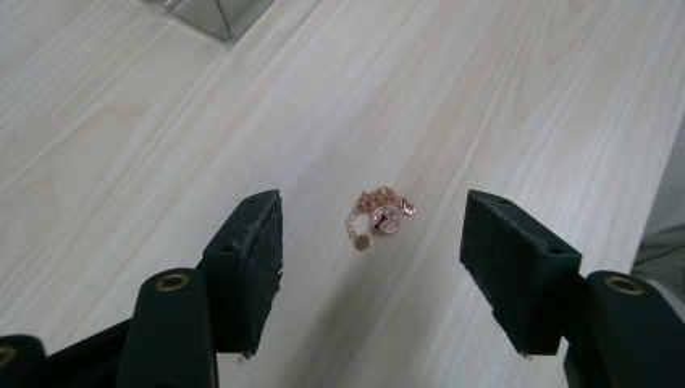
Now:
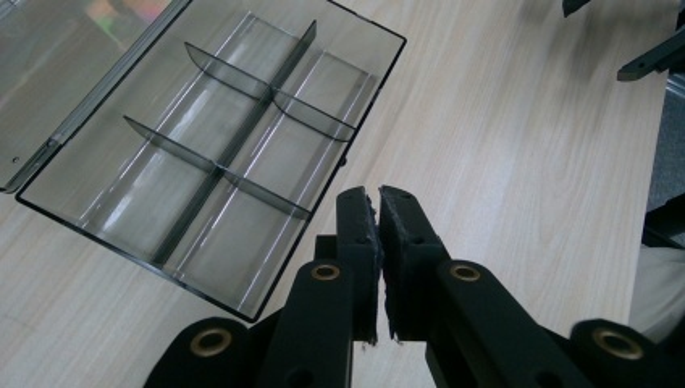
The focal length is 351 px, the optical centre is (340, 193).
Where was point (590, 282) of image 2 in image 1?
[642, 45]
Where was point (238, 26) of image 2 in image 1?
out of view
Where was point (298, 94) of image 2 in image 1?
out of view
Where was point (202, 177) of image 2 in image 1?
out of view
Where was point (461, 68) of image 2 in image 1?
out of view
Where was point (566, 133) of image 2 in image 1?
out of view
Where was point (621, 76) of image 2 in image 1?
out of view
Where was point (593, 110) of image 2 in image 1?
out of view
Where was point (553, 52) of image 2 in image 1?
out of view
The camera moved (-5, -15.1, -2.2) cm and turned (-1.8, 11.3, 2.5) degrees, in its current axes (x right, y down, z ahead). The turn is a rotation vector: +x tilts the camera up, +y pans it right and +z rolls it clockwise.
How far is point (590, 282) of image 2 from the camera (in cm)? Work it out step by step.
In image 1: (642, 45)
Lens distortion: small
With the camera's turn undone = (642, 45) rotated by (1.8, -11.3, -2.5) degrees = (535, 42)
Parallax in y = 42 - 282 = -240 px
Pixels from centre = 42 - 193 = -151 px
Depth = (focal length * move down - pixels from centre * move ahead) / parallax = (351 * (-15.1) - (-151) * (-2.2)) / (-240) = (-5300.1 - 332.2) / (-240) = -5632.3 / (-240) = 23.5 cm
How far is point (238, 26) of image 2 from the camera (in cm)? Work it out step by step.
In image 1: out of view, so can't triangulate
Estimated depth: about 25.6 cm
